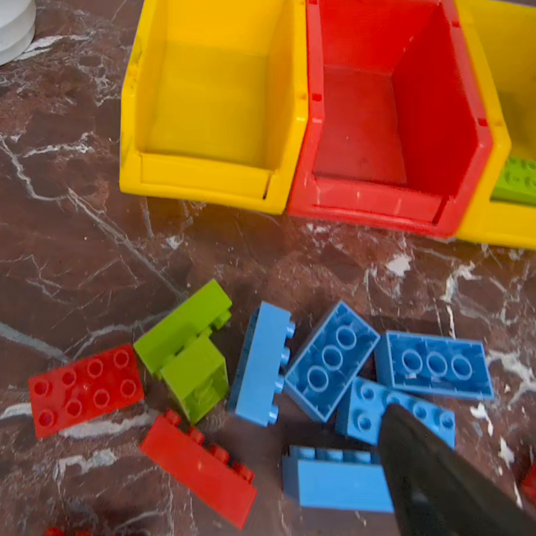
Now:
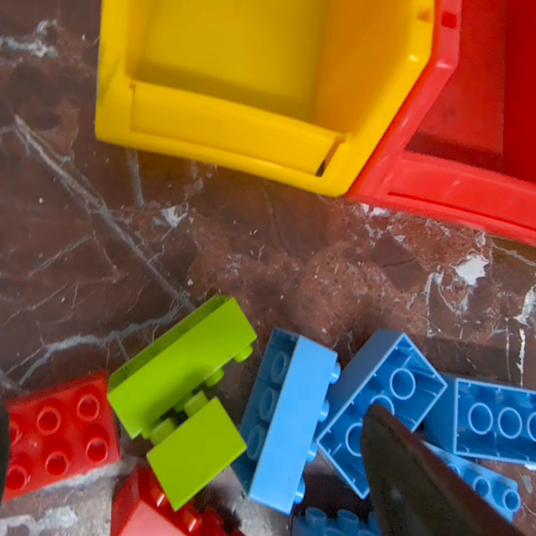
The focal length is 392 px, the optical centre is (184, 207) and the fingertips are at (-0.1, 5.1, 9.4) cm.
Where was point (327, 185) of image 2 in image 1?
[271, 205]
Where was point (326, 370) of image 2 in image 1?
[282, 324]
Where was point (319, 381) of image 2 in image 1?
[278, 333]
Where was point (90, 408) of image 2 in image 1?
[122, 359]
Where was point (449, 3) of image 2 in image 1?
[315, 88]
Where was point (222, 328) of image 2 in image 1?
[208, 299]
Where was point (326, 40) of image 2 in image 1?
[267, 122]
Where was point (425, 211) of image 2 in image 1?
[343, 217]
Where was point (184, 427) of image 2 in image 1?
[181, 354]
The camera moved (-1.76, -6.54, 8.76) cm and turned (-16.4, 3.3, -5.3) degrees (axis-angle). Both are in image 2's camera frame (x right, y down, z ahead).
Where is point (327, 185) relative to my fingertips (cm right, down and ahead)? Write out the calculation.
In image 1: (271, 205)
Lens distortion: small
Without the rotation = (271, 205) rotated by (16.4, -3.3, 5.3) degrees = (256, 98)
Disparity in y = 98 - 185 = -87 px
Pixels from centre = 98 - 207 = -109 px
Depth = (focal length * move down - pixels from centre * move ahead) / disparity = (392 * (-6.54) - (-109) * 8.76) / (-87) = (-2563.68 - (-954.84)) / (-87) = -1608.84 / (-87) = 18.5 cm
Right of the camera = (x - centre x) * depth / focal length = (327 - 184) * 18.5 / 392 = 6.7 cm
Down from the camera = (y - centre y) * depth / focal length = (185 - 207) * 18.5 / 392 = -1.0 cm
From the fingertips = (right, down, depth) - fingertips = (6.7, -1.0, 18.5) - (-0.1, 5.1, 9.4) = (6.8, -6.1, 9.1) cm
Would closing now pinch that exact spot? no
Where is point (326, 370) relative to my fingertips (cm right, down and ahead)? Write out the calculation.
In image 1: (282, 324)
Lens distortion: small
Without the rotation = (282, 324) rotated by (16.4, -3.3, 5.3) degrees = (249, 215)
Disparity in y = 215 - 370 = -155 px
Pixels from centre = 215 - 207 = 8 px
Depth = (focal length * move down - pixels from centre * move ahead) / disparity = (392 * (-6.54) - 8 * 8.76) / (-155) = (-2563.68 - 70.08) / (-155) = -2633.76 / (-155) = 17.0 cm
Right of the camera ≈ 6.2 cm
Down from the camera ≈ 6.6 cm
From the fingertips = (right, down, depth) - fingertips = (6.2, 6.6, 17.0) - (-0.1, 5.1, 9.4) = (6.3, 1.5, 7.6) cm
Would closing now pinch that exact spot? no
